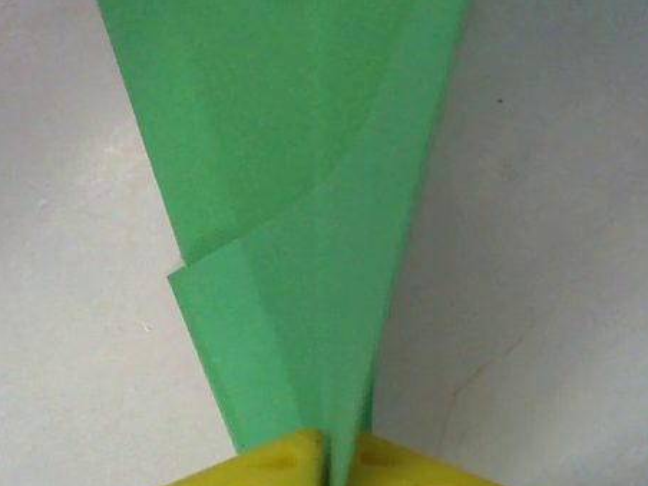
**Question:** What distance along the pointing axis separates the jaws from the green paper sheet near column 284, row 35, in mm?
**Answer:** 51 mm

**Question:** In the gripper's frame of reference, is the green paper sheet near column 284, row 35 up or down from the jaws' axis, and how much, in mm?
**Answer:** 62 mm up

